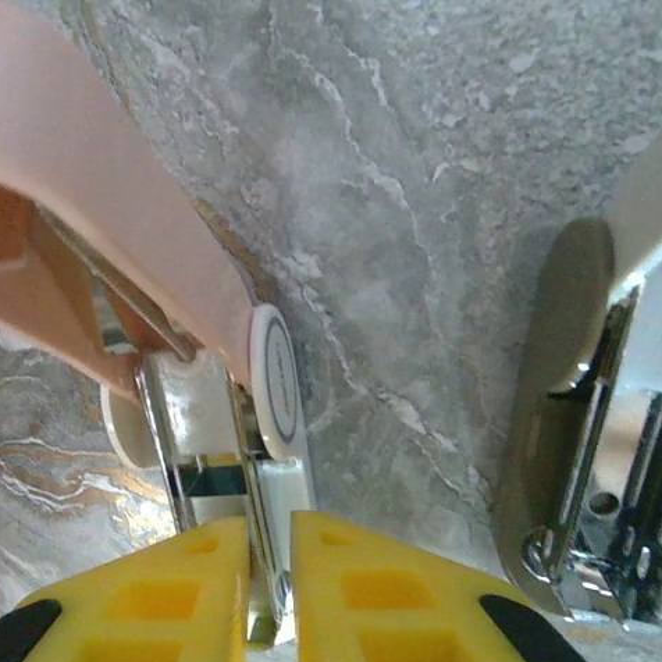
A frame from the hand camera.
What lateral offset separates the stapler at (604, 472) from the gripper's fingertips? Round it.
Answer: Seen from the wrist camera, the stapler at (604, 472) is offset from the fingertips by 5 cm right.
